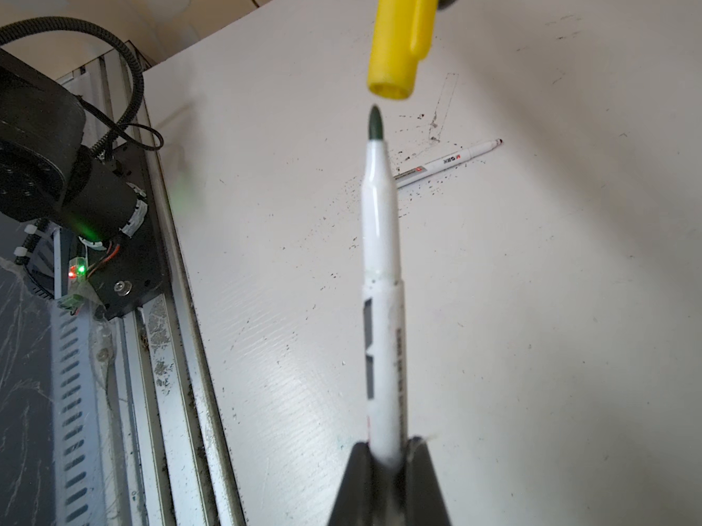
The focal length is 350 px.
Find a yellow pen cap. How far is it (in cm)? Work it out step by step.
Position in the image: (386, 69)
Opposite edges: (375, 21), (433, 28)
Span in the image = sqrt((433 - 375)**2 + (28 - 21)**2) = 58 px
Physical span ~ 1.2 cm
Distance from the camera = focal length * physical span / span in the image = 350 * 1.2 / 58 = 7.2 cm
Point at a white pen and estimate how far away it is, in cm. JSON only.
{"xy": [411, 176], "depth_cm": 32.4}
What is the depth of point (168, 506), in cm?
25.1
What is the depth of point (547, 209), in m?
0.287
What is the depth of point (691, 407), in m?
0.216
